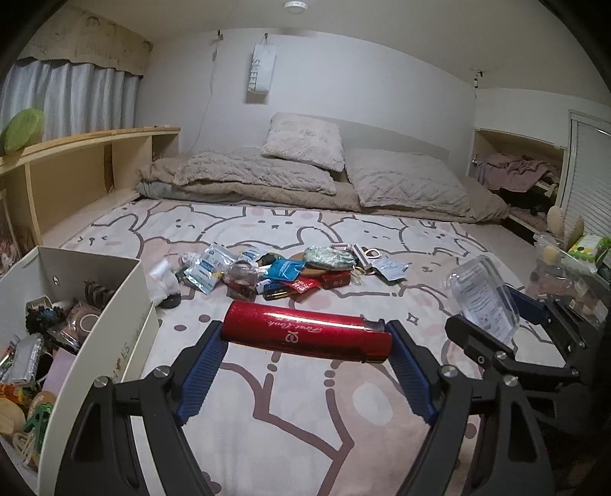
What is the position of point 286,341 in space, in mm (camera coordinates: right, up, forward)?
(-7, -37, 101)

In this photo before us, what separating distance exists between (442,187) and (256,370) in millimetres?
1163

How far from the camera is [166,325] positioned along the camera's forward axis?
0.310 meters

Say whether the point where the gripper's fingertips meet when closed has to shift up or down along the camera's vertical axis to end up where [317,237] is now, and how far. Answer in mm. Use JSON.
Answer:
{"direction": "up", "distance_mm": 100}

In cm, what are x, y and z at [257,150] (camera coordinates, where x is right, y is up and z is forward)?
(-22.1, 53.5, 103.2)

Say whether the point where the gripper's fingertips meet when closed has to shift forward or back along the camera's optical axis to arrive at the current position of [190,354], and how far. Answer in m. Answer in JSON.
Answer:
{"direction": "back", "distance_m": 0.051}

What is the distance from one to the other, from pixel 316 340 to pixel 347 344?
14mm

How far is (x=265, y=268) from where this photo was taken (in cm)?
46.3

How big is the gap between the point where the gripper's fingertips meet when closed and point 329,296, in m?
0.312

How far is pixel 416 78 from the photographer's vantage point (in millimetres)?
1000

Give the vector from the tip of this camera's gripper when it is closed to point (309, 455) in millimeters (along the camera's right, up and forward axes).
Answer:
(6, -164, 46)

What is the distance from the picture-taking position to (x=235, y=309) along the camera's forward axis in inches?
4.29

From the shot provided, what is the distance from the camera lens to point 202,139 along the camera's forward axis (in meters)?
1.124

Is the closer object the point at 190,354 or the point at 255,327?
the point at 190,354

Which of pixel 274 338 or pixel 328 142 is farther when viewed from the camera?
pixel 328 142

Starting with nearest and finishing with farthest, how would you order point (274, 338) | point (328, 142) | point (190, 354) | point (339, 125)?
point (190, 354)
point (274, 338)
point (328, 142)
point (339, 125)

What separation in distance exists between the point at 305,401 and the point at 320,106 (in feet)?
4.398

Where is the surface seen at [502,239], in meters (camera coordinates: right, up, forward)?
(1.007, 0.110, 0.860)

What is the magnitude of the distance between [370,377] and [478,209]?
121.7 cm

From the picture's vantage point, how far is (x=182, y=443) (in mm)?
41

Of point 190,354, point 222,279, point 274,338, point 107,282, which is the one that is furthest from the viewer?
point 222,279

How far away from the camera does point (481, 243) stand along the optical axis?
0.747 meters

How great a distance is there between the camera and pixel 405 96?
1.070 meters

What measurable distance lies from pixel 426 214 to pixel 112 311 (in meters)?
1.133

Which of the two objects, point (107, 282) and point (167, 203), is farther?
point (167, 203)

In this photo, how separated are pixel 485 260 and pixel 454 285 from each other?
0.071 metres

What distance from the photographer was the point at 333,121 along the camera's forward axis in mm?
1145
